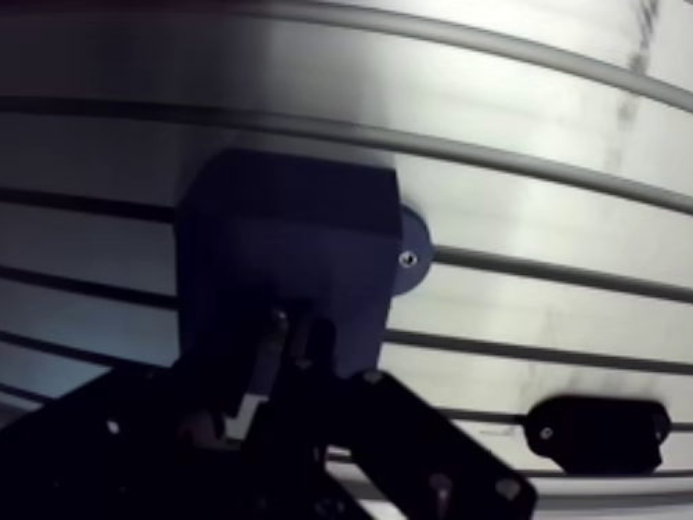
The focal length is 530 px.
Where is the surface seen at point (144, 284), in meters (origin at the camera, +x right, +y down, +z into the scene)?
(-0.105, 0.012, 0.262)

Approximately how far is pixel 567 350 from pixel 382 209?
15.0cm

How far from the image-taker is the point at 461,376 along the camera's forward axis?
0.279 metres

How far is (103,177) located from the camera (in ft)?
0.771

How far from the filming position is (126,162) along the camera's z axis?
0.231m

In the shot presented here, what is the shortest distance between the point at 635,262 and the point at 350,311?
6.22 inches

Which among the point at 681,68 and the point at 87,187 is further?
the point at 87,187

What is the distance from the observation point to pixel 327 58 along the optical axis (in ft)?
0.677

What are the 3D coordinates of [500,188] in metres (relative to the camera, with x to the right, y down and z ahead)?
(0.068, -0.032, 0.228)

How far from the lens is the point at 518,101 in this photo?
0.209 m

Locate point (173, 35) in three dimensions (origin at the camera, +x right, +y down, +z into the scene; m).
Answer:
(-0.074, -0.096, 0.203)

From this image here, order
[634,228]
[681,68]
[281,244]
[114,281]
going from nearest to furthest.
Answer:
[281,244] < [681,68] < [634,228] < [114,281]

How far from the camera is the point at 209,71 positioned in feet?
0.689

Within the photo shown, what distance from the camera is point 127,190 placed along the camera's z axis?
0.237 m

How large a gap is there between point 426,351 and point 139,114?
0.185 meters

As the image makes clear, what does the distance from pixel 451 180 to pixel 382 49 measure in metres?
0.065

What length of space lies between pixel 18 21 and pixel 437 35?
19.5 centimetres

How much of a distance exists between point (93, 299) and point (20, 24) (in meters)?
0.152

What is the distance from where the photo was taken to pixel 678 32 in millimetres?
186

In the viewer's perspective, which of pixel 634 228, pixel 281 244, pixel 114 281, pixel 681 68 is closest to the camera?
pixel 281 244

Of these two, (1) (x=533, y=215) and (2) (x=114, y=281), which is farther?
(2) (x=114, y=281)

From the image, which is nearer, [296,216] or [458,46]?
[296,216]

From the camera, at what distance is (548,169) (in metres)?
0.227
